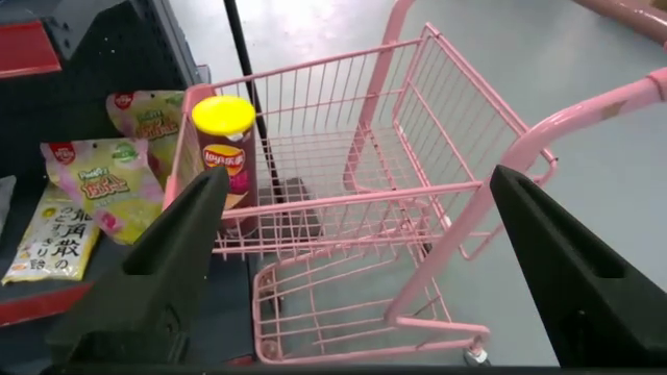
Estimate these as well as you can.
Width of the yellow lid please. (in centimetres)
Answer:
6.7
What is the distance between the camera and the yellow lid, in centimetres?
Answer:
37.8
